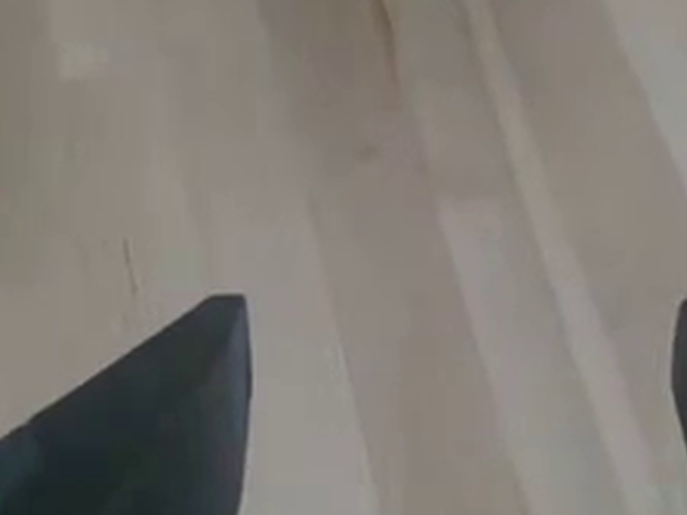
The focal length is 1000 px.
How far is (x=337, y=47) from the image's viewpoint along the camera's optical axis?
42.5cm

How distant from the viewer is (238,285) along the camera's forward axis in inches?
15.32

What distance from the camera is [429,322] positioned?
376 millimetres

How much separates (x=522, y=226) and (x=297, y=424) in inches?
4.49

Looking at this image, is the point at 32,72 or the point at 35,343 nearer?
the point at 35,343

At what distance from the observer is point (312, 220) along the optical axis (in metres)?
0.396

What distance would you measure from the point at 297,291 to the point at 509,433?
0.314 ft

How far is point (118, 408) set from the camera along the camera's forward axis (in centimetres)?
8.3

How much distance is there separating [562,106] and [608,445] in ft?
0.451

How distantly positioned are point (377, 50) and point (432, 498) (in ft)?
0.611

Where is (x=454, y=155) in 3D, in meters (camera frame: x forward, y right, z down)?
(0.400, 0.045, -0.041)

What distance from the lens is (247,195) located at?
403 mm

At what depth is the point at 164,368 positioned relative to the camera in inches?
3.66

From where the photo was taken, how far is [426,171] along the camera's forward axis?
0.399 meters

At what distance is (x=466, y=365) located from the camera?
368 millimetres

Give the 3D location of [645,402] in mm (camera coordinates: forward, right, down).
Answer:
(356, 107, 51)

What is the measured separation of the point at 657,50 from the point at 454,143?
0.094 m

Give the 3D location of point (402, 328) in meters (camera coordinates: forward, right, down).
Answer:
(0.376, 0.022, 0.026)

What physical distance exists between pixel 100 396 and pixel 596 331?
1.004 feet
